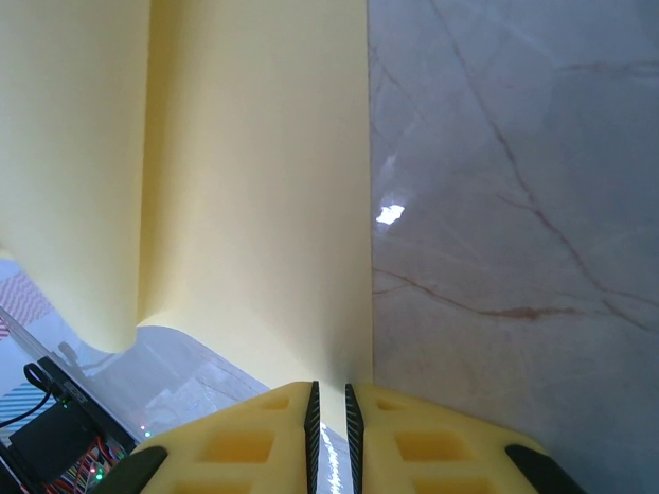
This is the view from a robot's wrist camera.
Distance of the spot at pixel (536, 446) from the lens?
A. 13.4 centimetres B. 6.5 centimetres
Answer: B
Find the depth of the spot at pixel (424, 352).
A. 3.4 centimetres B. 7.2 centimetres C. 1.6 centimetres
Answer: B
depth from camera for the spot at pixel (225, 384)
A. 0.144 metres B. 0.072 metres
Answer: A
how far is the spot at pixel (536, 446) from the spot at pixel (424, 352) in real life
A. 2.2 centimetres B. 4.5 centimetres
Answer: A
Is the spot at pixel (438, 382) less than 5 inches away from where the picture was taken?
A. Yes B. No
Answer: A
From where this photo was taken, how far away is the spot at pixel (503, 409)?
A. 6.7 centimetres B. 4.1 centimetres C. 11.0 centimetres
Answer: A
